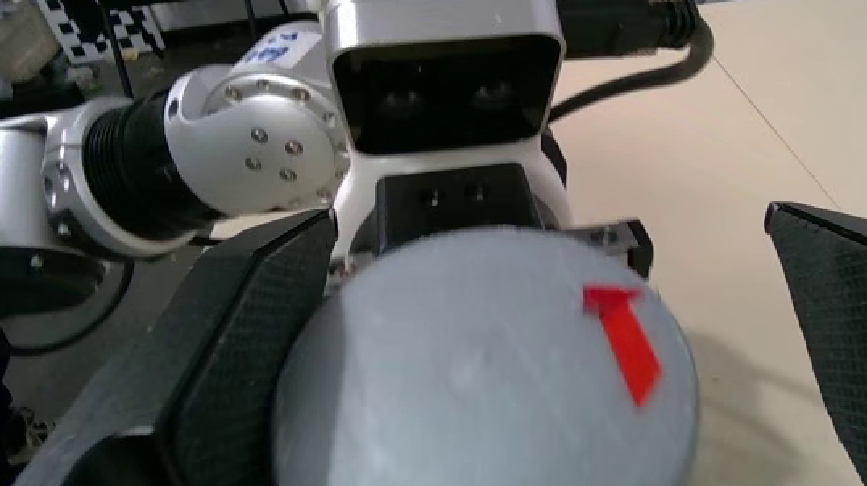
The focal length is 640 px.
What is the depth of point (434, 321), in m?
0.075
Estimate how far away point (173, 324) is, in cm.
6.3
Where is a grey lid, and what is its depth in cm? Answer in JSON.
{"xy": [460, 424], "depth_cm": 6.5}
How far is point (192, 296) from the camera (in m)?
0.066
